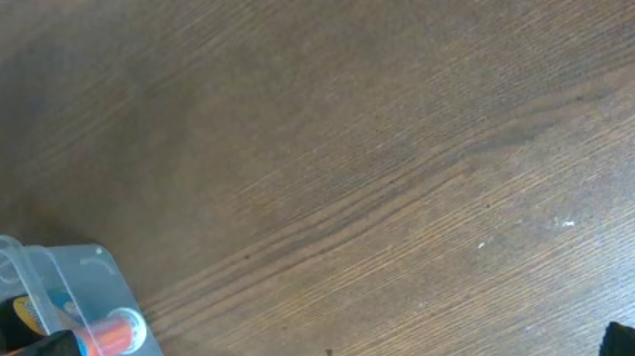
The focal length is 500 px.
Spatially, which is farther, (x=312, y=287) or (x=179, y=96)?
(x=179, y=96)

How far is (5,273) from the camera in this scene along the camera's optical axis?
0.323 m

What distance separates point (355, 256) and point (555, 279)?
132 millimetres

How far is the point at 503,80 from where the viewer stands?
332mm

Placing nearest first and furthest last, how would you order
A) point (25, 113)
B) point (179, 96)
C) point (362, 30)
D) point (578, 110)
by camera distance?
point (578, 110)
point (362, 30)
point (179, 96)
point (25, 113)

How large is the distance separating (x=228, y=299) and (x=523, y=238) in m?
0.212

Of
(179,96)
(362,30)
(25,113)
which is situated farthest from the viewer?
(25,113)

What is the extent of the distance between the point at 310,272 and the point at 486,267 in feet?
0.396

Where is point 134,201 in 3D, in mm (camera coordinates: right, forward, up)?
(-142, 391, -18)

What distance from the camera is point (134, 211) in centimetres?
39.1

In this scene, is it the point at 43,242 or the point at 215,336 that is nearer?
the point at 215,336

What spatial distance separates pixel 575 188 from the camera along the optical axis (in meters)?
0.321

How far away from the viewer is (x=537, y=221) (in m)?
0.325

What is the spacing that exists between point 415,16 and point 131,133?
0.762 ft

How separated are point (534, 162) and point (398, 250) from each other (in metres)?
0.107

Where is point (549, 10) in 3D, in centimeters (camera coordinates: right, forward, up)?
(15.4, 32.7, 11.1)

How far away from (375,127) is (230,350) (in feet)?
0.640

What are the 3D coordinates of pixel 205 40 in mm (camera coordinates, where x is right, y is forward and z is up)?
(-85, 382, 105)

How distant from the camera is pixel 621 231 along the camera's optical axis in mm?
314

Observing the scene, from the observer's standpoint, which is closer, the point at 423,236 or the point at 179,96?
the point at 423,236

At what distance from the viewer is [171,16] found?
38.9 cm

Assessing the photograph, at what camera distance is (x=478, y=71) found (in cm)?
33.6

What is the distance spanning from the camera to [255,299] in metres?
0.367
